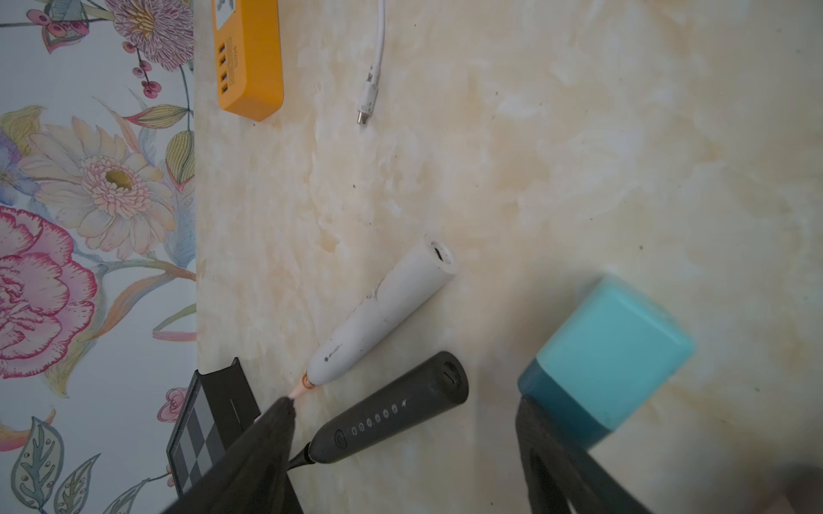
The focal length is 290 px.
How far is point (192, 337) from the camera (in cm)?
39.1
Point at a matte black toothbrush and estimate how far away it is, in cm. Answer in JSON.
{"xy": [391, 409], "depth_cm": 15.2}
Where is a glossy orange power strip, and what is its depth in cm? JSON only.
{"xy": [249, 62], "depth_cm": 21.9}
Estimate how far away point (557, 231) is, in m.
0.123
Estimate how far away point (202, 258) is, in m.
0.349
